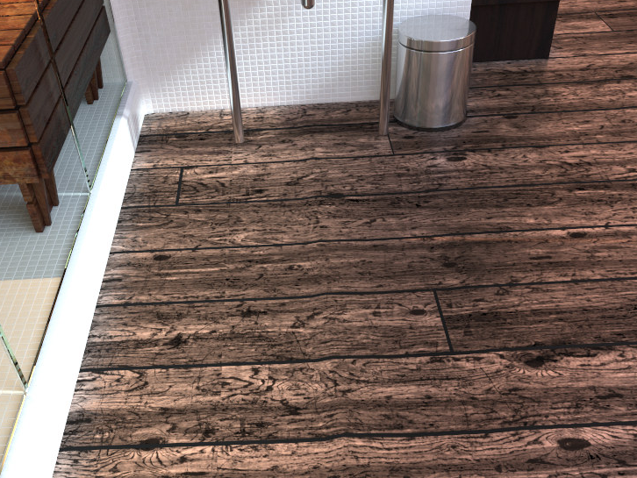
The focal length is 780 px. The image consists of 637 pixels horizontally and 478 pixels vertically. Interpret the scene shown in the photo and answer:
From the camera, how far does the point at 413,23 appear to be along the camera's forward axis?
230 cm

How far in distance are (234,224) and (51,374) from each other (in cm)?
71

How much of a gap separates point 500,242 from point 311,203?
1.60 ft

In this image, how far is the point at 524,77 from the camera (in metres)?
2.65

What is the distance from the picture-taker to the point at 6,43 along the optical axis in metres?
1.36

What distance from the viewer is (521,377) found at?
1513 mm

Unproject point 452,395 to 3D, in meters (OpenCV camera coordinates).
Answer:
(0.25, 0.30, 1.48)

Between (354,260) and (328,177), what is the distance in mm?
391

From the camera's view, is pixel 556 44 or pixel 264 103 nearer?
pixel 264 103

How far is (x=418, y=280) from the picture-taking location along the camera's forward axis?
1764mm

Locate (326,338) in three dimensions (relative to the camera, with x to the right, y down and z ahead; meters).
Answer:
(0.02, 0.21, 1.61)

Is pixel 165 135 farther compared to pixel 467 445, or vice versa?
pixel 165 135

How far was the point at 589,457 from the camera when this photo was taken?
4.46 feet

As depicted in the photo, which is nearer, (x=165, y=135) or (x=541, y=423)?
(x=541, y=423)

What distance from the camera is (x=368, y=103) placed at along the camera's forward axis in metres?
2.53

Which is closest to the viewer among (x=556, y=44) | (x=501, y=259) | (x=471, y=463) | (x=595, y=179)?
(x=471, y=463)

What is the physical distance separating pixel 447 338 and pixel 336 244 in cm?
40

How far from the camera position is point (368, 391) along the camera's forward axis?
1.49 metres

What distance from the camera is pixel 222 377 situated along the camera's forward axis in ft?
5.01

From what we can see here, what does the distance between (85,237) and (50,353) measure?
0.37 meters

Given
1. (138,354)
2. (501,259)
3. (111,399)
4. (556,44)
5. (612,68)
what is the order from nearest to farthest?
(111,399) < (138,354) < (501,259) < (612,68) < (556,44)

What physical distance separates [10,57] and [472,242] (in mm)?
1098

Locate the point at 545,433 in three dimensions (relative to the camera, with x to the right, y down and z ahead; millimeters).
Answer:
(404, 348, 1401)
